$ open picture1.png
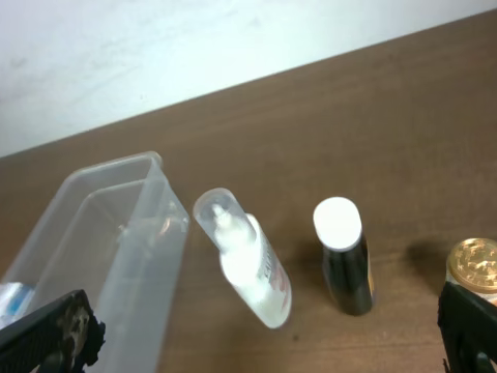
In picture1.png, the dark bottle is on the right.
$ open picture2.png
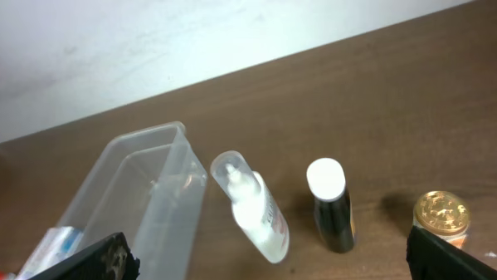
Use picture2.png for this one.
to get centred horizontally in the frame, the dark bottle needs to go left.
